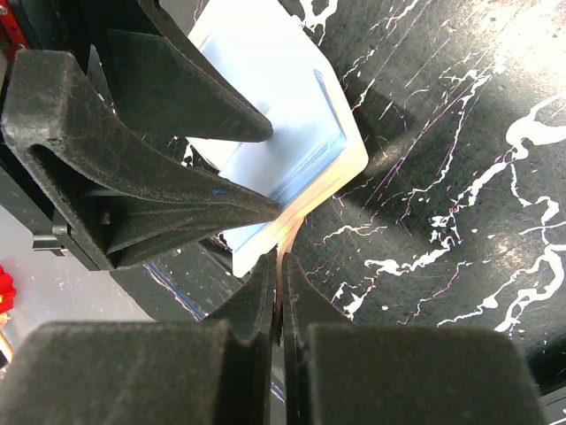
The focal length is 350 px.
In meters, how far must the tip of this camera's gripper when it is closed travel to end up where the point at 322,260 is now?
0.09

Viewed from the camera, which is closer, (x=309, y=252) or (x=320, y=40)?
(x=320, y=40)

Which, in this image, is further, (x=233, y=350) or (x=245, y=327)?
(x=245, y=327)

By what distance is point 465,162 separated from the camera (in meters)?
0.17

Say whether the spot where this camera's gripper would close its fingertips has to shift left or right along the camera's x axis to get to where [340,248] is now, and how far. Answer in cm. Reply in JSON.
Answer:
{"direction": "right", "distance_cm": 3.8}

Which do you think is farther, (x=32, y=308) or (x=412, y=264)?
(x=32, y=308)

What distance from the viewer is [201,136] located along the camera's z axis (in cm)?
18.3

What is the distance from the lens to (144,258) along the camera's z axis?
15.1 centimetres

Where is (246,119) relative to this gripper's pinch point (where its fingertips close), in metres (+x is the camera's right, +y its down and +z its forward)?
(-0.017, -0.068, 0.026)

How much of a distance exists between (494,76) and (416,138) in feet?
0.14

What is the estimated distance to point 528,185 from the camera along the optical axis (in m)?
0.17

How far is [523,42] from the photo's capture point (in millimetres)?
150

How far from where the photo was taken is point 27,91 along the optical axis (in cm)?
6.8

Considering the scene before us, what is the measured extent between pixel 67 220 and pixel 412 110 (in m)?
0.16

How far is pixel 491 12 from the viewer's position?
152mm

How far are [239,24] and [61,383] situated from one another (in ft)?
0.70

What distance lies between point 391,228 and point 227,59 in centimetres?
14.1

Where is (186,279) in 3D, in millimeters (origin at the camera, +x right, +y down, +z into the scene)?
(-87, 56, 309)

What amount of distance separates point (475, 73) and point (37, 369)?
0.19m

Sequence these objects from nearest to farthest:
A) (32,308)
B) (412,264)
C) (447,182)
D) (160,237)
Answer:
1. (160,237)
2. (447,182)
3. (412,264)
4. (32,308)

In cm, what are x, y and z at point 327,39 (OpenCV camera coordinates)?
(2.4, -9.6, 18.7)

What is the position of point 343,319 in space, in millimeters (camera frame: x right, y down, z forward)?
(14, 24, 82)

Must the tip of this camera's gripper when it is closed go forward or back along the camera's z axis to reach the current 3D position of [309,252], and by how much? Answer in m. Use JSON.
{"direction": "forward", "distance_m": 0.087}

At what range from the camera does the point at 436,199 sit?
18.7 centimetres

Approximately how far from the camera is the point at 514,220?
0.17 meters

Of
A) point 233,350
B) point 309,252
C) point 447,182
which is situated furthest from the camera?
point 309,252
